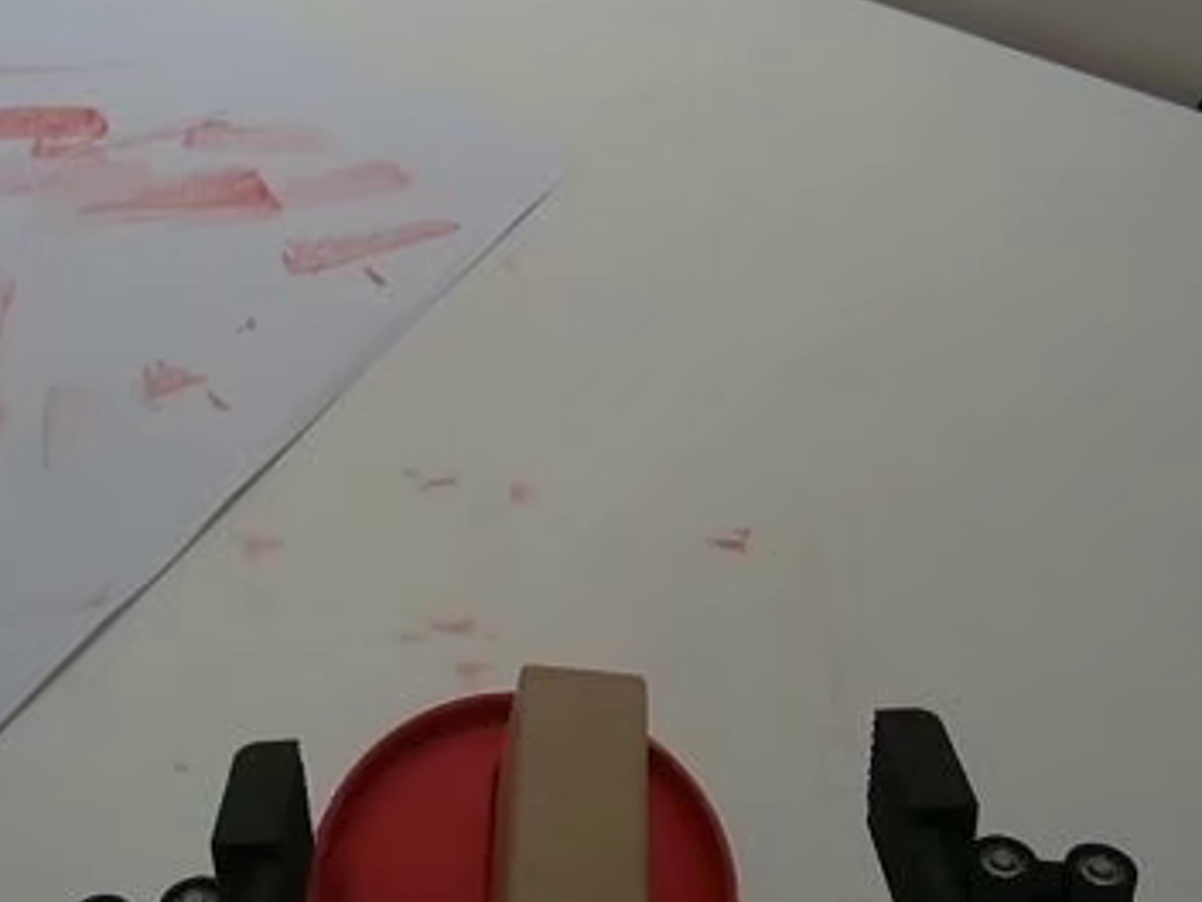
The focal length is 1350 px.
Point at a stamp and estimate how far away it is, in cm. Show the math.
Position in the image: (575, 862)
Endpoints: (501, 858), (647, 871)
Span in pixels = √((647 - 501)² + (871 - 858)²) = 147 px
True span ≈ 1.8 cm
Depth = focal length · true span / span in pixels = 1350 · 1.8 / 147 = 16.5 cm
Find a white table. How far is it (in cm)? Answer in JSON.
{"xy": [1070, 387], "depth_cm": 30.3}
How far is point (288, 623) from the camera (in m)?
0.23
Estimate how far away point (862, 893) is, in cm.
21.3
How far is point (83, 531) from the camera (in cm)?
24.3
